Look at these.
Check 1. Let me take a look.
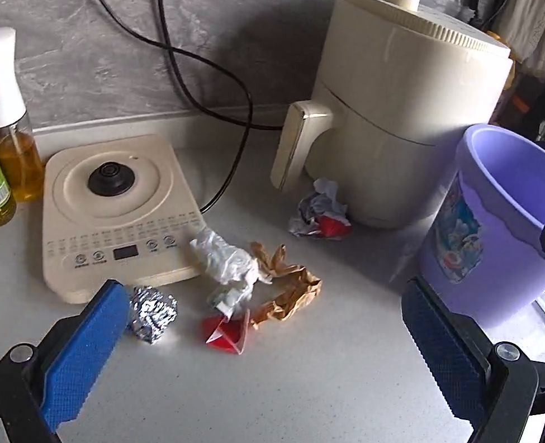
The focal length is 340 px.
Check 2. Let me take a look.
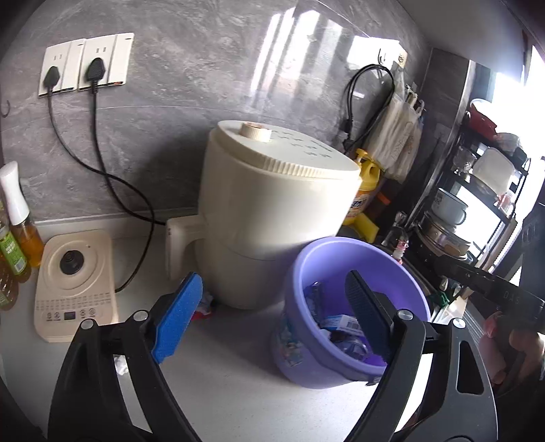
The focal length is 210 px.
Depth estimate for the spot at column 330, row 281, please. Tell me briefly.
It's about 308 millimeters away.
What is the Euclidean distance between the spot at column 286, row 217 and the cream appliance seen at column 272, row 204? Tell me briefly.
~23 millimeters
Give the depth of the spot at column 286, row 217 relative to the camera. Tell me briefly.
The depth is 220 millimeters.
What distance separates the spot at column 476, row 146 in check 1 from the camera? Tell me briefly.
The depth is 320 millimeters.
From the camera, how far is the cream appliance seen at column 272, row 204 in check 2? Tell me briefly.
Somewhere near 208 millimeters.
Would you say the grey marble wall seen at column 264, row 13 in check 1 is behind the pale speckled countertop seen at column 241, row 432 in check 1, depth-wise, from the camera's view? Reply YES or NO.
YES
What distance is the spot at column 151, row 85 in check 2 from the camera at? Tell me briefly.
244 millimeters from the camera.
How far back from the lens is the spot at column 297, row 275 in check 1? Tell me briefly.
Maybe 329 millimeters.
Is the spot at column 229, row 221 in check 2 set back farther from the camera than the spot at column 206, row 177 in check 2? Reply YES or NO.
NO
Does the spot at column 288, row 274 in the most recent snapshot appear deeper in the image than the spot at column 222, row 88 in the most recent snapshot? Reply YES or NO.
NO
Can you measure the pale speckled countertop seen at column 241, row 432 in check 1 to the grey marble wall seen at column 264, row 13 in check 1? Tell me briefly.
I'd say 462 millimeters.
